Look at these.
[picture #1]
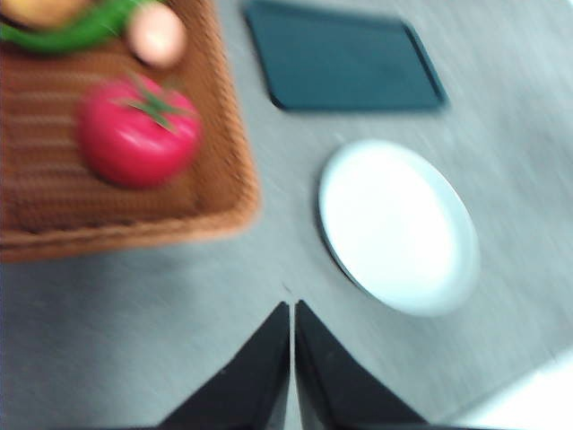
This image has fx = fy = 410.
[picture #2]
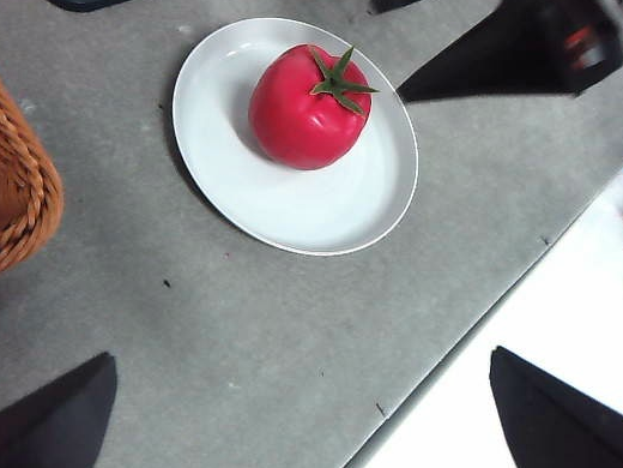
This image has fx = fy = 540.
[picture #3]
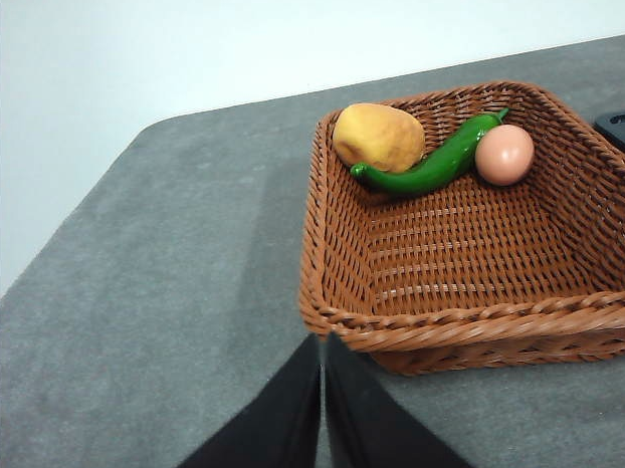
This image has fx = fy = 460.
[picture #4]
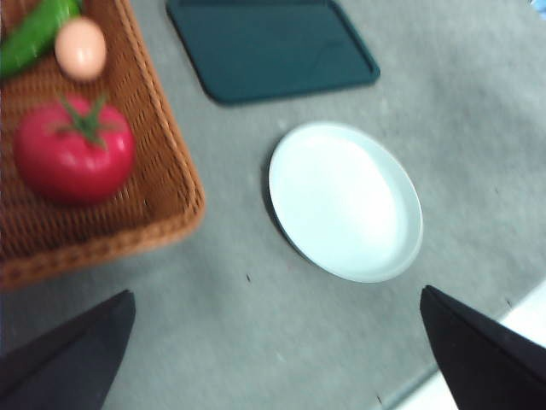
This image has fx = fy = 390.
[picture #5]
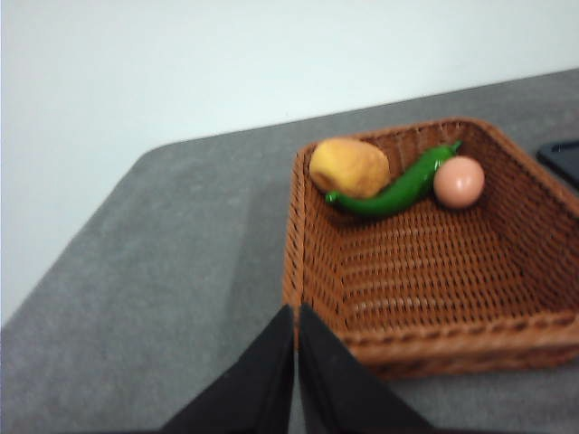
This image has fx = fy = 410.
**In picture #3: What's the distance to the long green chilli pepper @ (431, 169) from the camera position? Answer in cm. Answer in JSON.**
{"result_cm": 36}

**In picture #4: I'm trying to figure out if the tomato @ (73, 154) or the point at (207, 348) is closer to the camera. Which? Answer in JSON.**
{"result": "tomato @ (73, 154)"}

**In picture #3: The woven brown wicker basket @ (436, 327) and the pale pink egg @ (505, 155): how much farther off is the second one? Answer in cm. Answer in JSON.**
{"result_cm": 15}

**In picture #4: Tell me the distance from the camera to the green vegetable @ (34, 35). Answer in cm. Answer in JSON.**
{"result_cm": 34}

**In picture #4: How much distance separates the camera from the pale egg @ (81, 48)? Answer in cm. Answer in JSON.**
{"result_cm": 34}

